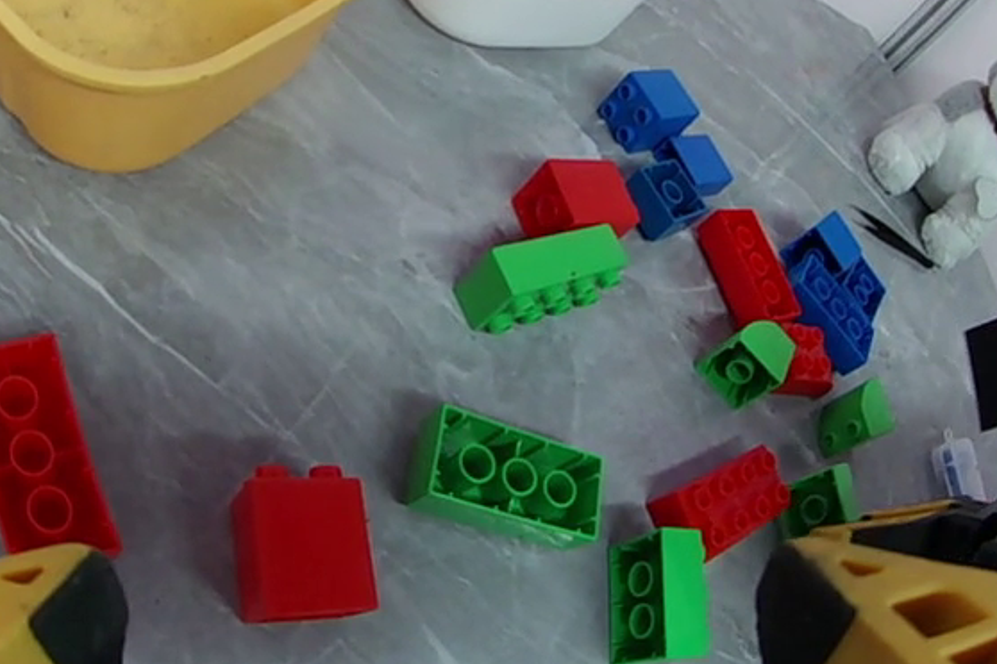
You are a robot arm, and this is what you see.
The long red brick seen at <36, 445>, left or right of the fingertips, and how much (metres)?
Roughly 0.112 metres left.

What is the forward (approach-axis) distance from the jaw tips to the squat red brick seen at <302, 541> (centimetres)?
6.6 centimetres along the approach axis.

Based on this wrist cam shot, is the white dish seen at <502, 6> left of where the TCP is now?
No.

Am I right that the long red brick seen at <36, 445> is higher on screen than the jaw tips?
Yes.

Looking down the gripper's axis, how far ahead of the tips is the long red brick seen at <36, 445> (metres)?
The long red brick seen at <36, 445>: 0.069 metres.

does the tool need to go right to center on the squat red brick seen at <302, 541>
No.

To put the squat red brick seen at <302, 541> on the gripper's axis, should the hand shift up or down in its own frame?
In the end effector's frame, the vertical direction toward the squat red brick seen at <302, 541> is down.

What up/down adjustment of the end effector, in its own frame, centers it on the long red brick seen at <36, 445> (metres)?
The up/down offset of the long red brick seen at <36, 445> from the tool axis, in the gripper's own frame, is 0.047 metres down.

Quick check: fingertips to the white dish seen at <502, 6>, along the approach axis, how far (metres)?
The white dish seen at <502, 6> is 0.299 metres ahead.

